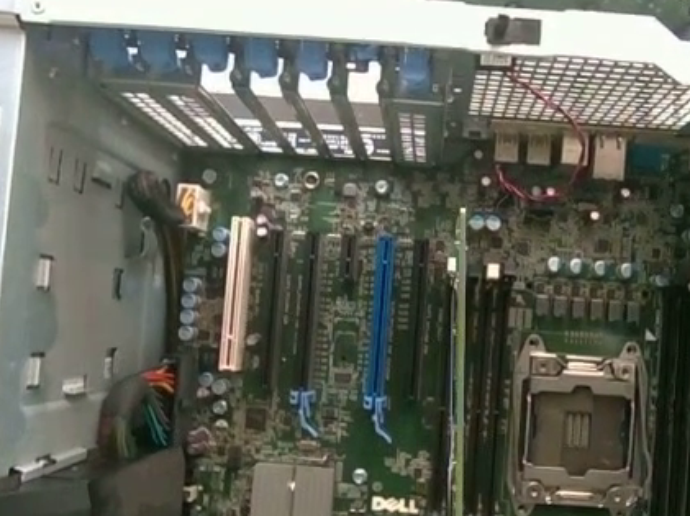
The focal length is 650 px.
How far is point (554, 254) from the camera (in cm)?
36.9
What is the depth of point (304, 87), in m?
0.267
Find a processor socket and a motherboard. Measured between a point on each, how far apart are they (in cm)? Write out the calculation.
Processor socket: at (577, 452), depth ≈ 36.2 cm
Motherboard: at (428, 346), depth ≈ 36.7 cm
Gap in the image plane ≈ 10.3 cm
Depth gap = 36.7 − 36.2 = 0.5 cm
Distance = √(gap in the image plane² + depth gap²) = √(10.3² + 0.5²) = 10.3 cm
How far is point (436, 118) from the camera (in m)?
0.283
